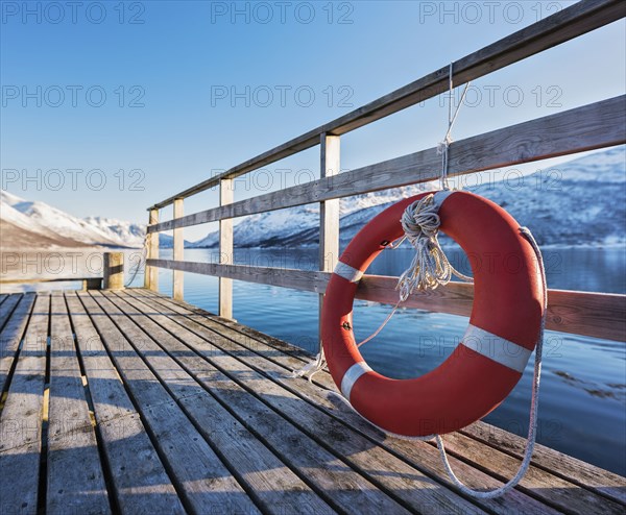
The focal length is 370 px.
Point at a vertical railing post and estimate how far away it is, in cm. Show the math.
Position in the image: (328, 212)
Edges: (319, 339), (332, 137)
Span in the image = √((332 − 319)² + (339 − 137)²) = 202 px
Real span ≈ 106.4 cm
Depth = focal length × real span ÷ span in the image = 370 × 106.4 ÷ 202 = 194.9 cm
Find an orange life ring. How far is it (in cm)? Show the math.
Position in the image: (482, 337)
Edges: (378, 424), (509, 216)
Span in the image = √((509 − 378)² + (424 − 216)²) = 246 px
Real span ≈ 67.9 cm
Depth = focal length × real span ÷ span in the image = 370 × 67.9 ÷ 246 = 102.1 cm
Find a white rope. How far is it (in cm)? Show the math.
Position in the image: (532, 405)
Edges: (488, 496), (536, 242)
Span in the image = √((536 − 488)² + (496 − 242)²) = 258 px
Real span ≈ 66.9 cm
Depth = focal length × real span ÷ span in the image = 370 × 66.9 ÷ 258 = 95.9 cm
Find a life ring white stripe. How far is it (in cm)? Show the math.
Position in the image: (497, 348)
Edges: (465, 334), (527, 362)
Span in the image = √((527 − 465)² + (362 − 334)²) = 68 px
Real span ≈ 17.4 cm
Depth = focal length × real span ÷ span in the image = 370 × 17.4 ÷ 68 = 94.7 cm
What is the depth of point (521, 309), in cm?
96.1
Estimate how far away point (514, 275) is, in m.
0.978
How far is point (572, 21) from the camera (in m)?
1.067
